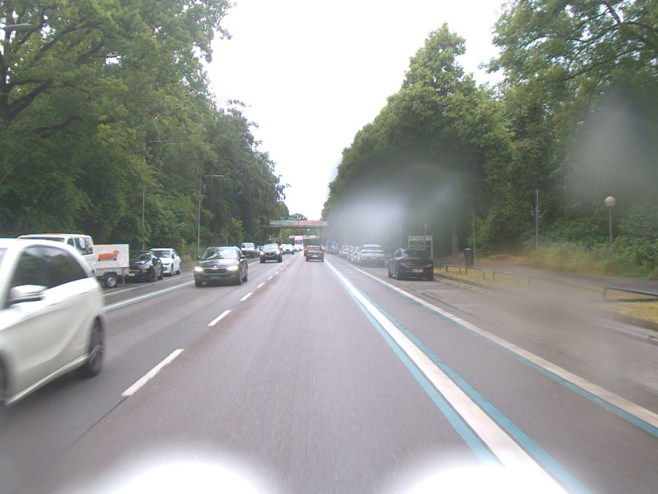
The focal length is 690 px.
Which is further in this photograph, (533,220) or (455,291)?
(533,220)

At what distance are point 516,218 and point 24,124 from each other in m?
31.9

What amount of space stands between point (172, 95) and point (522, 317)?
911 inches

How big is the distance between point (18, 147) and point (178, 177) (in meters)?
34.6

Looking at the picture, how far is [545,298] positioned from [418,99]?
17344 mm

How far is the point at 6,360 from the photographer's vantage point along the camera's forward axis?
5.63 metres

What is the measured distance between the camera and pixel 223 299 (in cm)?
1966

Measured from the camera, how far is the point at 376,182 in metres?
48.2

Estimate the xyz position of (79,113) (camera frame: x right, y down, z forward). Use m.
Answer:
(-10.49, -5.36, 28.78)

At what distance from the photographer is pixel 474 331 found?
1269 centimetres

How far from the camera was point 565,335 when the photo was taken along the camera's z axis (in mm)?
12341

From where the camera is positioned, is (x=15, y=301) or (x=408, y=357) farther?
(x=408, y=357)

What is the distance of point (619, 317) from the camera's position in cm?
1400

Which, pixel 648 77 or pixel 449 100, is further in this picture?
pixel 449 100

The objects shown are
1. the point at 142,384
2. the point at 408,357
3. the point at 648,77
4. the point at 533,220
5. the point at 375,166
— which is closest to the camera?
the point at 142,384

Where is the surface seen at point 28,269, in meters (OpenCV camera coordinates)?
(-3.14, 0.23, 7.19)

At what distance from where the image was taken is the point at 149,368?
27.8 ft

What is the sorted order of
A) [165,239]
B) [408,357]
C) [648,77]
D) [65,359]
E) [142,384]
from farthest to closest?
[165,239], [648,77], [408,357], [142,384], [65,359]

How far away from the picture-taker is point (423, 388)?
752 cm

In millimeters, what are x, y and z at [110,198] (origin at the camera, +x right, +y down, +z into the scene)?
(-12125, -2563, 38062)

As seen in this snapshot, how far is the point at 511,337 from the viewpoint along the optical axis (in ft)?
39.6

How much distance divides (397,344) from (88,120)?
21863 mm

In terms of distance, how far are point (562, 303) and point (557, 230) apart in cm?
2573
